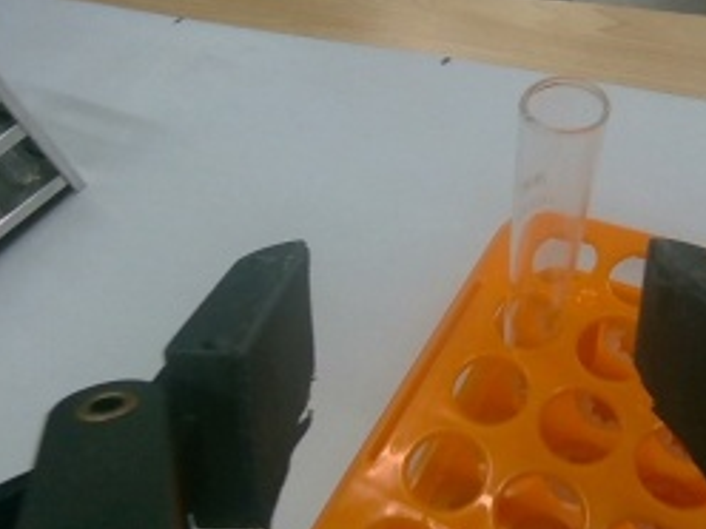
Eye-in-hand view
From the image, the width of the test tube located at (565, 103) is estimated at 1.4 cm.
